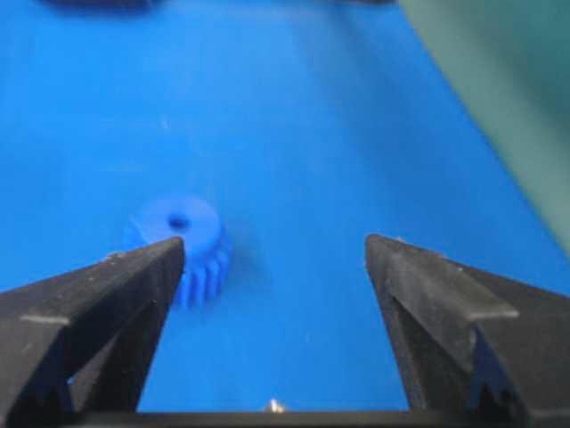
Question: Between the spot at pixel (x=338, y=249) and the spot at pixel (x=537, y=263), how far is it? Answer in mm. Number only.
Answer: 150

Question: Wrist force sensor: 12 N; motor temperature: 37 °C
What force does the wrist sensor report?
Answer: 12 N

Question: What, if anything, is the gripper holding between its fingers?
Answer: Nothing

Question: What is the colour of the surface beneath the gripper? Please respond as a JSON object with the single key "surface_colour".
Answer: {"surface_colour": "blue"}

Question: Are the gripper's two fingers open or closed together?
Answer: Open

Question: Find the distance between the gear at (x=203, y=230) and the spot at pixel (x=292, y=206). Answer in mm. Number only.
Answer: 105

